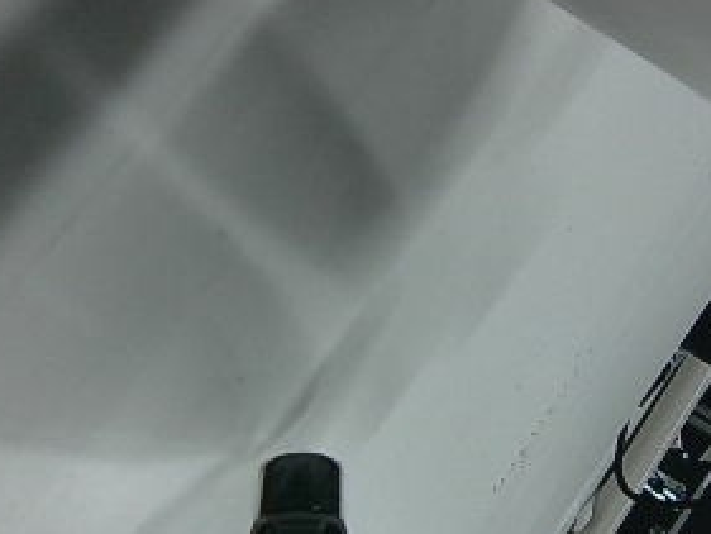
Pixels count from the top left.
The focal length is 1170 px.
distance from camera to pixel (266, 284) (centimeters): 18.3
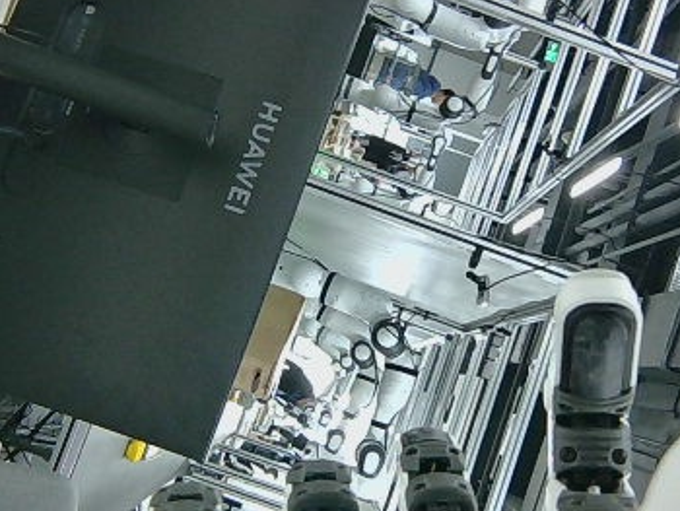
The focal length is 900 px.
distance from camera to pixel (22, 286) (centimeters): 75.9
